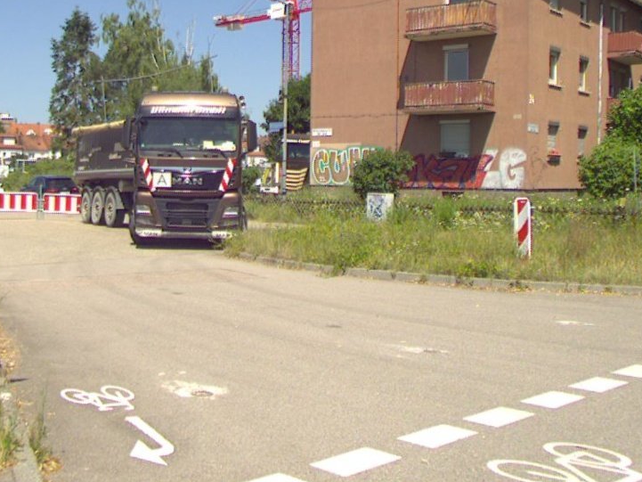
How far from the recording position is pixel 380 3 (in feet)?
118

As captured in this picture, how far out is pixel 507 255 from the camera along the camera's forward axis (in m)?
14.1

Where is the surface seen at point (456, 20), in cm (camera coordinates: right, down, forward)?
(481, -775, 3311)

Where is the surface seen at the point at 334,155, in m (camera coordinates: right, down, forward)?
(0.47, -3.43, 37.46)

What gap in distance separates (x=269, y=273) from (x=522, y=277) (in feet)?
12.8

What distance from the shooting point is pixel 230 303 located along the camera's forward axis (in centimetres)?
1112

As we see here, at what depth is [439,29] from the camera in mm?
33674

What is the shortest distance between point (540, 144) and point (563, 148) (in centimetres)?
249

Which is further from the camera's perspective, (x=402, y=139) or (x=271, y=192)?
(x=402, y=139)

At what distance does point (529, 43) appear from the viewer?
1302 inches

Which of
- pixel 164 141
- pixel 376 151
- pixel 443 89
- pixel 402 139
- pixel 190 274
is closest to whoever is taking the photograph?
pixel 190 274

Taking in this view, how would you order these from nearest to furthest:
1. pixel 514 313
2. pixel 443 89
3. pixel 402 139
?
pixel 514 313 < pixel 443 89 < pixel 402 139

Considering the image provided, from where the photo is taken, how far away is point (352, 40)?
36738mm

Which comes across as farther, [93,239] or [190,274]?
[93,239]

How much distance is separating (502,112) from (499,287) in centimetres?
2150

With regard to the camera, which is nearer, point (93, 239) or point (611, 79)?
point (93, 239)

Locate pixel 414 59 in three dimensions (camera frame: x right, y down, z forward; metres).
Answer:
(3.54, -6.84, 35.29)

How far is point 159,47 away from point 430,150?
95.4 feet

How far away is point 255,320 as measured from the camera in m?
9.75

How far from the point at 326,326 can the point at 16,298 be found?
427cm

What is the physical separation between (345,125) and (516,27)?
7745mm

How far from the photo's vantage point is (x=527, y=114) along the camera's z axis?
33172 mm

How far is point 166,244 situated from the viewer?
778 inches
